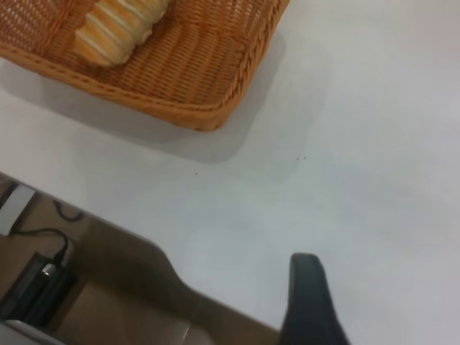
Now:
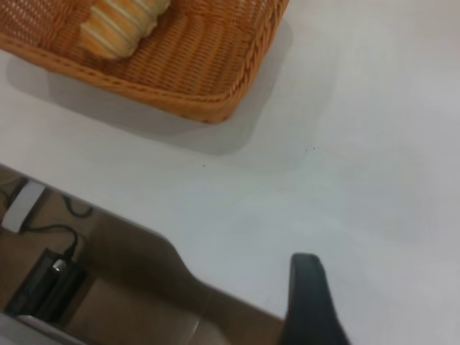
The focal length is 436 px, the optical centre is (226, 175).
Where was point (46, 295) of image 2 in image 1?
[35, 299]
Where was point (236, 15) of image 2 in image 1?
[230, 25]
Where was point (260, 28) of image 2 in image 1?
[254, 38]
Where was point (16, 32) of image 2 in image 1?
[11, 37]
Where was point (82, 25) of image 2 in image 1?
[77, 31]
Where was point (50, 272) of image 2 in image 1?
[40, 276]
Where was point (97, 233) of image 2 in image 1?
[87, 238]
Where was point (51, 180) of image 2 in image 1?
[43, 185]
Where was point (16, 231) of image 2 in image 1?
[6, 234]
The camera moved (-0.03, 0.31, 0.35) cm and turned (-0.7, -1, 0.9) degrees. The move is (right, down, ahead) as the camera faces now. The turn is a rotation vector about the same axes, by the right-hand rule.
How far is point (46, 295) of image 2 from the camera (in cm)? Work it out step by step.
In image 1: (35, 299)
Lens distortion: small
Without the rotation = (35, 299) rotated by (0.7, 1, -0.9) degrees = (47, 295)
Disparity in x = 47 - 46 = 1 px, too small to triangulate
Estimated depth ≈ 117.9 cm
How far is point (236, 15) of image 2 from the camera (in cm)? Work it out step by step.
In image 1: (230, 25)
Lens distortion: small
Without the rotation = (230, 25) rotated by (0.7, 1, -0.9) degrees = (235, 19)
Disparity in y = 19 - 15 = 4 px, too small to triangulate
Estimated depth ≈ 50.1 cm
